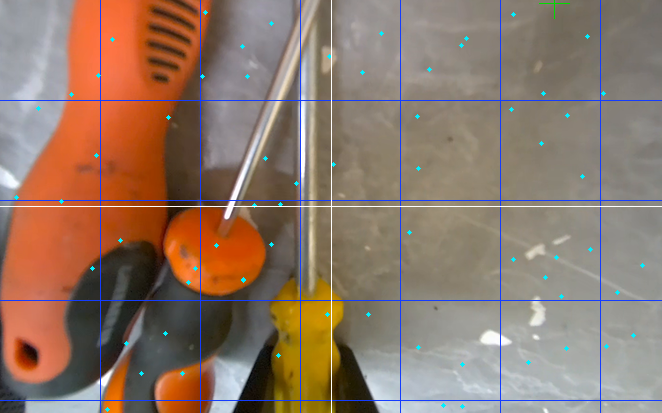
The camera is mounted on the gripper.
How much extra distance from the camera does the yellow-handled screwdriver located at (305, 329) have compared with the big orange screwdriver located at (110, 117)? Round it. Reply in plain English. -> Close to 3 cm.
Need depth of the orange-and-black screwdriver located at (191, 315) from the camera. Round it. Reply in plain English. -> About 7 cm.
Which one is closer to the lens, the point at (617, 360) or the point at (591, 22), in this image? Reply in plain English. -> Closer: the point at (591, 22)
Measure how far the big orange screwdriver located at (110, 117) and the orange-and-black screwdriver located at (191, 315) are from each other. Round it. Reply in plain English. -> Around 4 cm, point to point.
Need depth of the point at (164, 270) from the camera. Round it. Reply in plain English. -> The depth is 7 cm.
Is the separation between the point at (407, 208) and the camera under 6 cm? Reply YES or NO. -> NO
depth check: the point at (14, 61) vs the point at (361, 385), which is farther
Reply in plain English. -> It's the point at (361, 385).
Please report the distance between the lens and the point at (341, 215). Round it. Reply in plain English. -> 8 cm from the camera.
